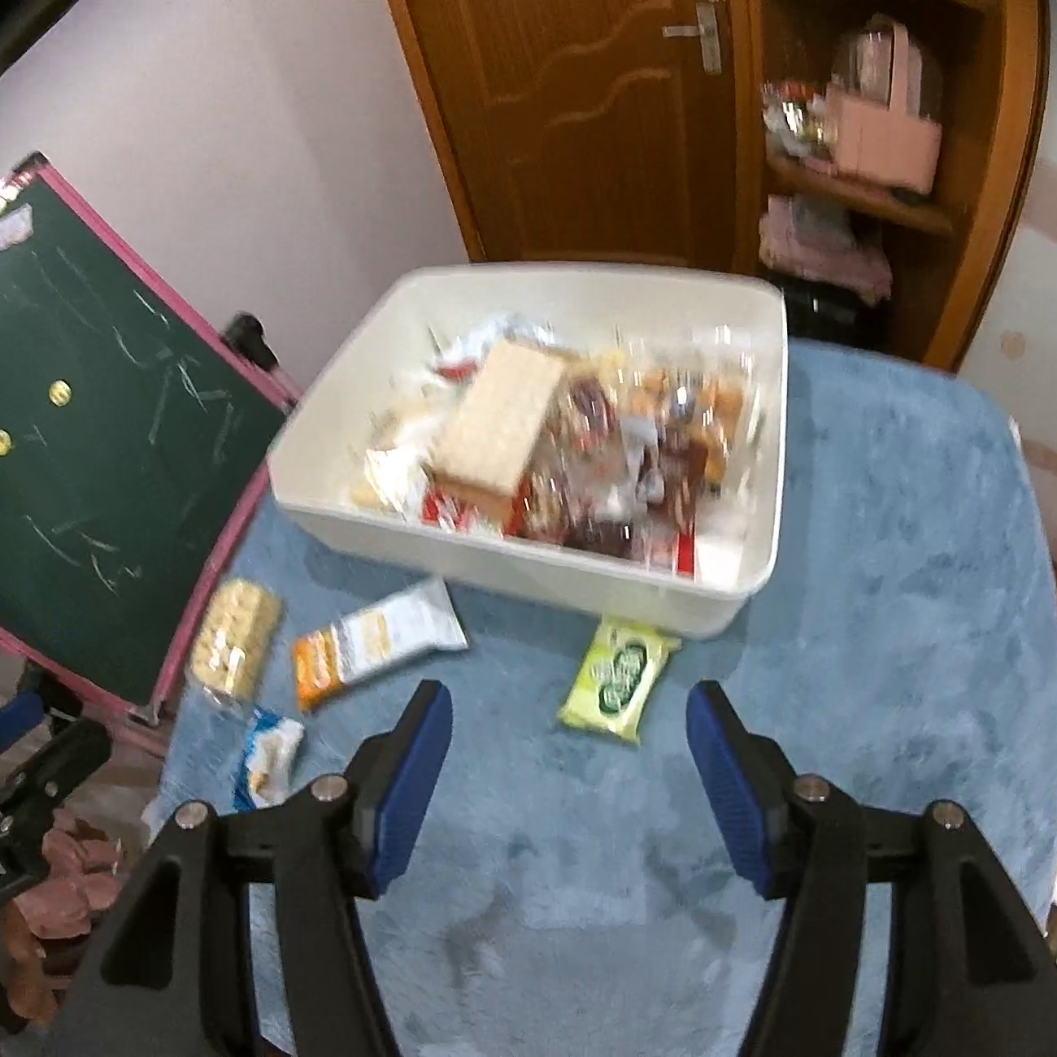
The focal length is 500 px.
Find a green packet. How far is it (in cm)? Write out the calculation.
Location: (620, 680)
Edges: (581, 664), (650, 695)
Span in the image = √((650 − 581)² + (695 − 664)²) = 76 px
Actual span ≈ 4.2 cm
Distance from the camera = focal length × actual span ÷ span in the image = 500 × 4.2 ÷ 76 = 27.6 cm
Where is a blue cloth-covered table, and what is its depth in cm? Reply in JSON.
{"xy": [893, 611], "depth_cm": 26.8}
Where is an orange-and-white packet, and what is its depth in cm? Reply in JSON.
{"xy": [372, 647], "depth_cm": 29.0}
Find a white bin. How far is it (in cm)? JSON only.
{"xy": [502, 562], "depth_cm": 25.3}
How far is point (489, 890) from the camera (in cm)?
23.1
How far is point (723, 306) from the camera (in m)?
0.33
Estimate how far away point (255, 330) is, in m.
0.55
